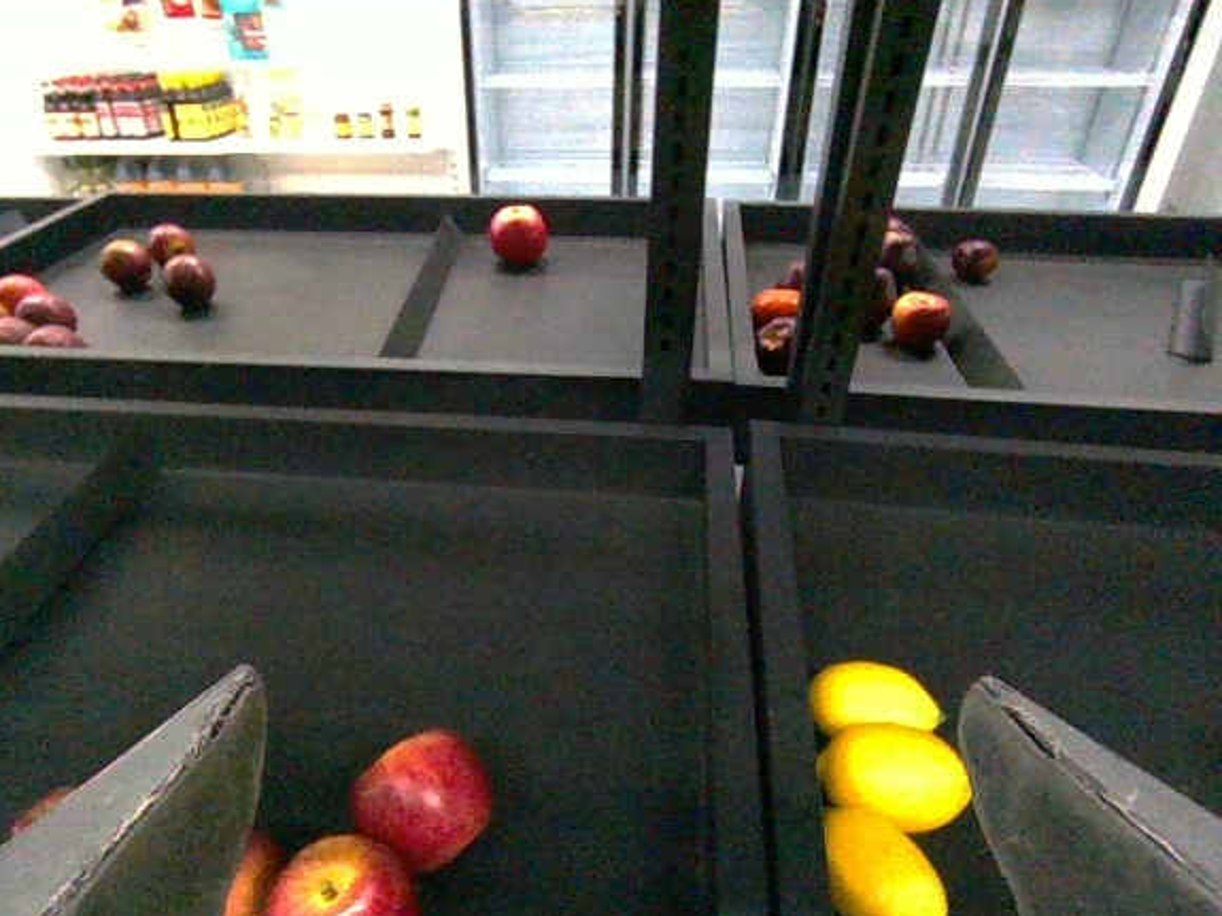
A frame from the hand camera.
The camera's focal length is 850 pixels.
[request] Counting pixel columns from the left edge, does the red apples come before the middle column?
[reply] Yes
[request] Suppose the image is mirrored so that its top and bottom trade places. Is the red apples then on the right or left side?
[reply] Left
